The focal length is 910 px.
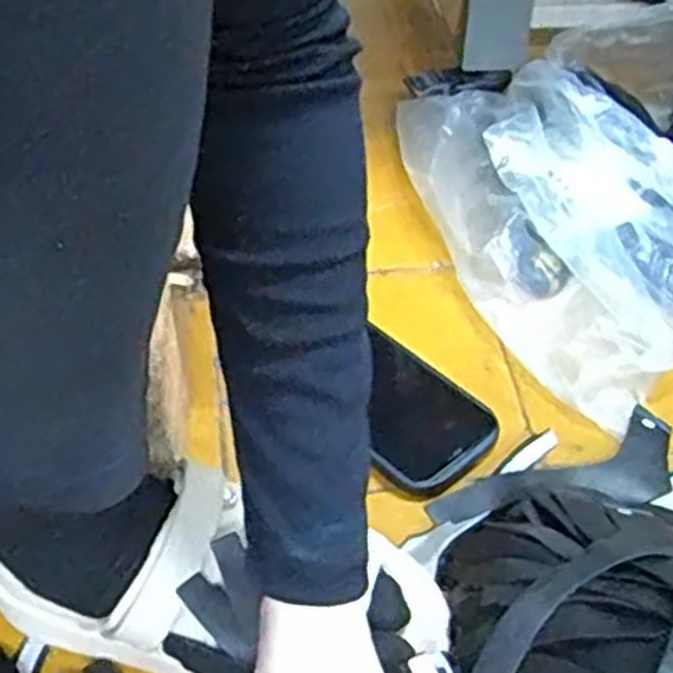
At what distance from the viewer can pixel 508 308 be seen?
2.116 ft

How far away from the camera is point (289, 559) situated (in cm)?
34.1

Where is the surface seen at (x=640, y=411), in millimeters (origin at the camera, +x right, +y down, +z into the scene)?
(199, 49, 584)

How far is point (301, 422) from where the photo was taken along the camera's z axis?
340mm

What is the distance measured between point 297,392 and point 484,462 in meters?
0.265

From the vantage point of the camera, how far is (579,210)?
0.657 m

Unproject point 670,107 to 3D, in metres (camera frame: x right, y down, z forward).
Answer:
(0.278, -0.190, 0.758)

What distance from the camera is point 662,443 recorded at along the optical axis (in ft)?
1.878

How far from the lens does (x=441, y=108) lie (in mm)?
743

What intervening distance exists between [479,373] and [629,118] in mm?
233

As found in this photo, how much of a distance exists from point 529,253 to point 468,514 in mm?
235

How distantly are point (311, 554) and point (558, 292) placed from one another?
0.369 metres

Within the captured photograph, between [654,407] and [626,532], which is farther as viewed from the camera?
[654,407]

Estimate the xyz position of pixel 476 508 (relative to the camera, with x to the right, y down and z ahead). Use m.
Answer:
(0.079, 0.097, 0.505)

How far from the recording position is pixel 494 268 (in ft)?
2.131

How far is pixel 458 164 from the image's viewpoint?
709mm

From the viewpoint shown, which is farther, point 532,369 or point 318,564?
point 532,369

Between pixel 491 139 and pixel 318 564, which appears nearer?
pixel 318 564

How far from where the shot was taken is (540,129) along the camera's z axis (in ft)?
2.266

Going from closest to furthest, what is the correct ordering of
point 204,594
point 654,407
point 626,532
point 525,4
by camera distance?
point 204,594 < point 626,532 < point 654,407 < point 525,4

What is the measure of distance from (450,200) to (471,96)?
0.353 feet

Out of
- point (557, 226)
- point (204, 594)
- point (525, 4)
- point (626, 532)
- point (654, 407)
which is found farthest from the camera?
point (525, 4)

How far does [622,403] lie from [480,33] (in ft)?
1.048
